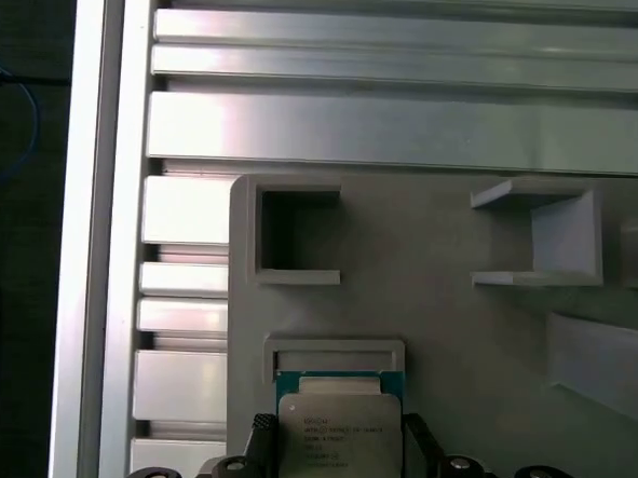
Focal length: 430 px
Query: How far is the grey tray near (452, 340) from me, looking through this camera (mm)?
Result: About 186 mm.
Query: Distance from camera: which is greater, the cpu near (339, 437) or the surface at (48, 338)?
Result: The surface at (48, 338).
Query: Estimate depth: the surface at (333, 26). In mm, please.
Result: About 201 mm.
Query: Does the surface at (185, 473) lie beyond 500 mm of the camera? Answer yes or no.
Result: No.
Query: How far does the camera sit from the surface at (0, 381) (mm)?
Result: About 1016 mm.
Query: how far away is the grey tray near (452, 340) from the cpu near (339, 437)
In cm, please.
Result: About 7.3 cm.
